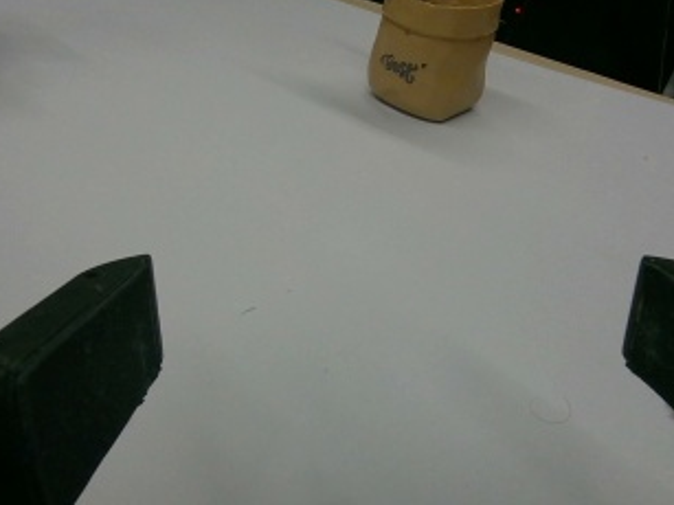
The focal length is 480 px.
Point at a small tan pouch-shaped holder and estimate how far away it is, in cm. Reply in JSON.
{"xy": [435, 38], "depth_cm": 29.9}
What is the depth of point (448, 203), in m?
0.260
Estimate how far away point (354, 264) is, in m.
0.217
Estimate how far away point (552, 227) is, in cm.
24.9
